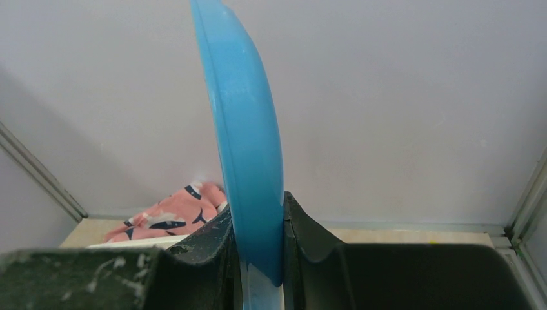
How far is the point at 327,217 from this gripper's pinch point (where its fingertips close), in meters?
0.582

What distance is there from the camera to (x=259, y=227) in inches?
3.60

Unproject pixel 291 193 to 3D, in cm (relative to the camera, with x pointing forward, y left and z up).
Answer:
(66.9, -4.3, -8.7)

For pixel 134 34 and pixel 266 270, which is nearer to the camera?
pixel 266 270

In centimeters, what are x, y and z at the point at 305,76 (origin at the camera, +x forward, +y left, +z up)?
(48.3, -5.5, 13.9)

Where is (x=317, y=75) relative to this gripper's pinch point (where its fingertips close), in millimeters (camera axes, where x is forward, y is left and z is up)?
(330, -78, 160)

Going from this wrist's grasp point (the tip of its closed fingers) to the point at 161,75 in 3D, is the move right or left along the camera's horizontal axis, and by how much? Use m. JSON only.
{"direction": "left", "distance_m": 0.213}

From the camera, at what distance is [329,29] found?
1.408ft

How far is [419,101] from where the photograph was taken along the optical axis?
18.63 inches

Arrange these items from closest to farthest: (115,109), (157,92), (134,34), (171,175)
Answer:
(134,34)
(157,92)
(115,109)
(171,175)

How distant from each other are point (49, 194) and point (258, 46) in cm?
79.2

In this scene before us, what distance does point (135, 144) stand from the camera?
668 mm

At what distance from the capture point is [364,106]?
49.7 cm

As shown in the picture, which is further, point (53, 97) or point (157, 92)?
point (53, 97)

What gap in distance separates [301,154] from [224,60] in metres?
0.509

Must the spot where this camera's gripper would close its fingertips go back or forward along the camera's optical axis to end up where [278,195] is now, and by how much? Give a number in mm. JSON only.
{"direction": "back", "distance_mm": 55}

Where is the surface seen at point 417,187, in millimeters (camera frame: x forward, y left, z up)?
(590, -304, -65)

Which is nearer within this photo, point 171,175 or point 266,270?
point 266,270

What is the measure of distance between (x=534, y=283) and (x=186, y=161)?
75.5 cm

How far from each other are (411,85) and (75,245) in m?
0.943

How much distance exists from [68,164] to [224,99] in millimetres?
870

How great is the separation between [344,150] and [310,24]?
9.78 inches

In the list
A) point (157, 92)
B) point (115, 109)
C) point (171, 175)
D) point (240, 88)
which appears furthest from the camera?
point (171, 175)

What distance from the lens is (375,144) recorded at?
543 millimetres

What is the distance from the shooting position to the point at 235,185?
8.9cm

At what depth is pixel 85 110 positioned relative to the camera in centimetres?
62.7

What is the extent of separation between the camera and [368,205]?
0.646 metres
